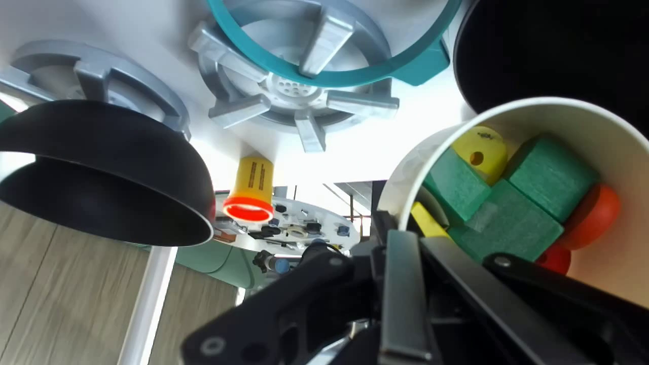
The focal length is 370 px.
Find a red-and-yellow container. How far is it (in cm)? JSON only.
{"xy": [246, 204], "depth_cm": 36.1}
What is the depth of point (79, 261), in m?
2.12
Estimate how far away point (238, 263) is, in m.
3.01
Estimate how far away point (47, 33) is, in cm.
24.5
